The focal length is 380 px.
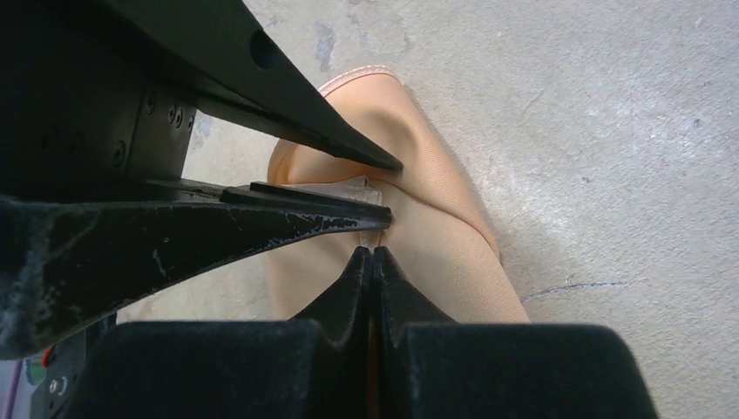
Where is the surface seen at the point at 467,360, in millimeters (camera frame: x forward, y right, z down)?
(32, 8, 12)

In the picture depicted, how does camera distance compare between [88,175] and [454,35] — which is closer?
[88,175]

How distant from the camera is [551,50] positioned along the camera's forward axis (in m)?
0.137

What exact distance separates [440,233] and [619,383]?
0.104 meters

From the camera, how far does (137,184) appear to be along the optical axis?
3.53 inches

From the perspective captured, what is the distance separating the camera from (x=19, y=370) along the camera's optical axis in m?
0.363

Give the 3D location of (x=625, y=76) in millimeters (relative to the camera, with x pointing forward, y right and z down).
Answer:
(120, 80, -45)

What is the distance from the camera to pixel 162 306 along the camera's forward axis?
0.256m

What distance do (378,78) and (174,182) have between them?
10.0cm

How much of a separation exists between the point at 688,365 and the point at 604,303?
23 mm

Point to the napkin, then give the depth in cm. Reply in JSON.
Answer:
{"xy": [436, 201], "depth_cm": 13.7}

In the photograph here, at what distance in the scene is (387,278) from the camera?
4.15 inches

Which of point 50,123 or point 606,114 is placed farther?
point 606,114

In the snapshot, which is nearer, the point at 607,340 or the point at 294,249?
the point at 607,340

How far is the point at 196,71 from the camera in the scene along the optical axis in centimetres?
7.0

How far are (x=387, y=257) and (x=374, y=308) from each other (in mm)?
42

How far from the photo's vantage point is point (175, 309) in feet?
0.806

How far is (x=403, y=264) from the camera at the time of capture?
0.142 meters
